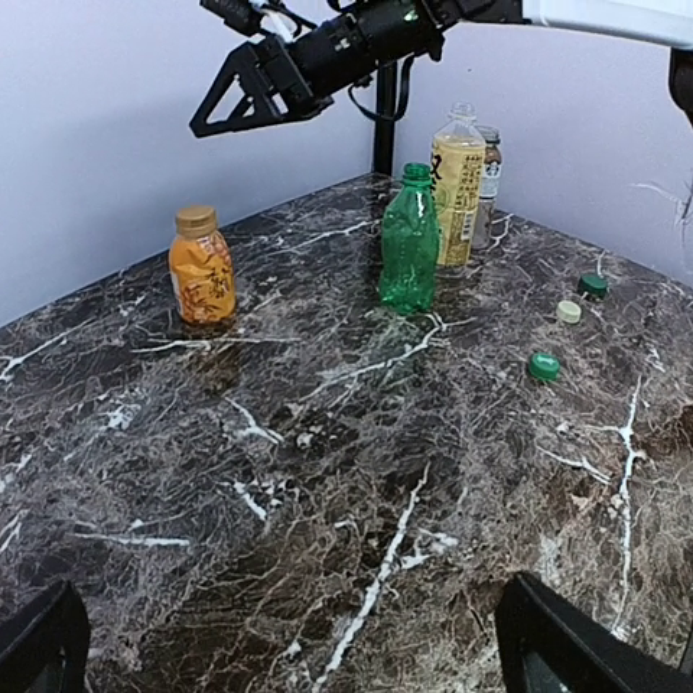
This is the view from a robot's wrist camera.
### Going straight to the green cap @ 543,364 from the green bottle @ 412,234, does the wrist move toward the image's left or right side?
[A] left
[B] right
[B]

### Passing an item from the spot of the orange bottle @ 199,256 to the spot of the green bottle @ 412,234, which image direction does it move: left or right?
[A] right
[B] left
[A]

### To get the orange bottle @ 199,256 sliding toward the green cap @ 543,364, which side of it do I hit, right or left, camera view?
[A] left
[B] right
[A]

